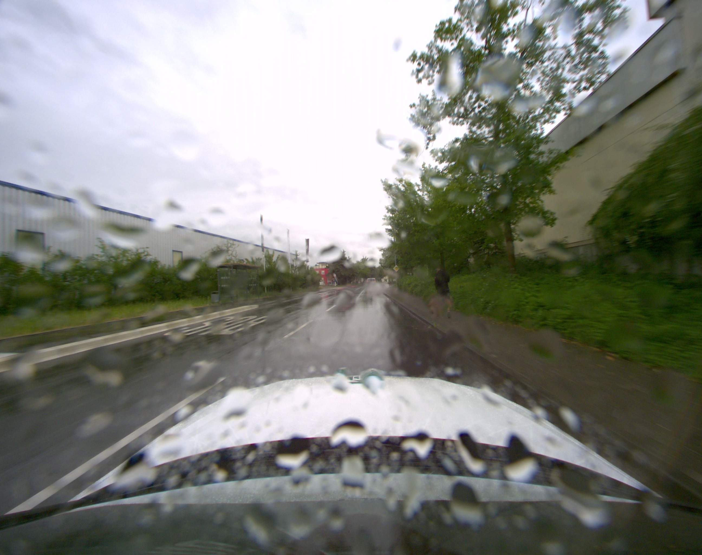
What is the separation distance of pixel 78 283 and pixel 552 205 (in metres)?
20.9

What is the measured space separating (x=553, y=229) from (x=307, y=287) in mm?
30612

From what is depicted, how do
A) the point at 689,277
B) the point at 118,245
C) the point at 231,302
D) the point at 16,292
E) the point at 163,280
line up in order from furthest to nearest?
1. the point at 231,302
2. the point at 163,280
3. the point at 118,245
4. the point at 16,292
5. the point at 689,277

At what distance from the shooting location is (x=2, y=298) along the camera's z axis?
361 inches

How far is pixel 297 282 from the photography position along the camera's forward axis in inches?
1330

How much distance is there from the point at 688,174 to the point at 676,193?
517 millimetres

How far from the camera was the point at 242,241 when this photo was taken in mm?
28680

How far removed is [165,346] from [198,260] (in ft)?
24.7

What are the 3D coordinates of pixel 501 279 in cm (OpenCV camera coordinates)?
(560, 14, 1011)

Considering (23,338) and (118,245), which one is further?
(118,245)

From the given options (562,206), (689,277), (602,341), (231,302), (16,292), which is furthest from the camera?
(231,302)

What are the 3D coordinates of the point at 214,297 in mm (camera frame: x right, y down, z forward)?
(-9868, 1503, 18266)

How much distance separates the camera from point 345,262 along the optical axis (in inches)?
2673

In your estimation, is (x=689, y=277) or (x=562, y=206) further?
(x=562, y=206)

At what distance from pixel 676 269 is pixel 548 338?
3679 mm

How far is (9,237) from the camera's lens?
37.9 ft

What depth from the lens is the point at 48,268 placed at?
1281cm

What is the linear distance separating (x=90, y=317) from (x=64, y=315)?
66cm

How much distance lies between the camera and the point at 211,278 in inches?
708

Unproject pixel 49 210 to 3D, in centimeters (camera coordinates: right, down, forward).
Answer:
(-1511, -316, 1294)

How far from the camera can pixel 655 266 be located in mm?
6686

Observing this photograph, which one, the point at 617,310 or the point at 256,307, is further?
the point at 256,307

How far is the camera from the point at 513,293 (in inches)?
276
